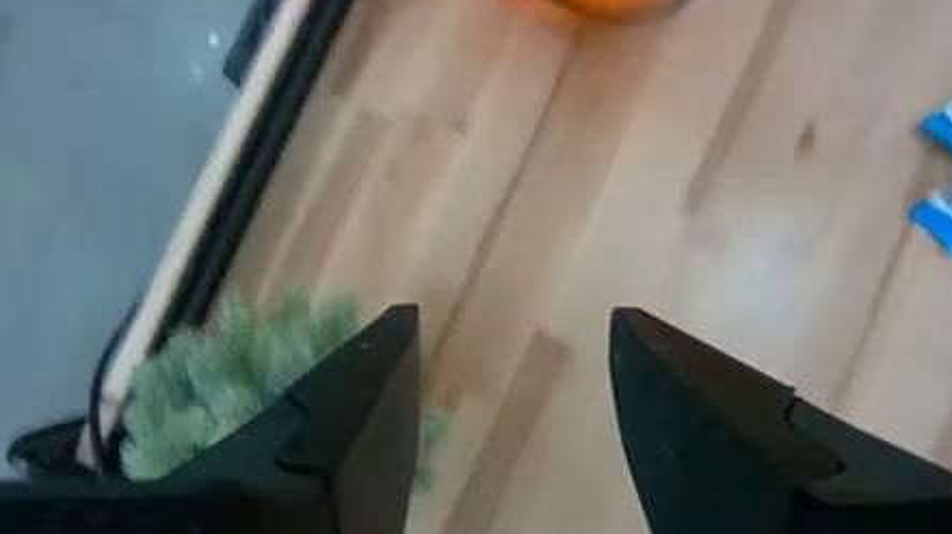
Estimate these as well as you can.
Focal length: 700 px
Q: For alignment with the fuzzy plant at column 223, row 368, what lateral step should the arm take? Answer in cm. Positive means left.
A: 11.1
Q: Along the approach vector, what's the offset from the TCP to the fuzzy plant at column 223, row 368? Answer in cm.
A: 16.7
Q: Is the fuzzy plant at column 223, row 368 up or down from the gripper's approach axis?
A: down
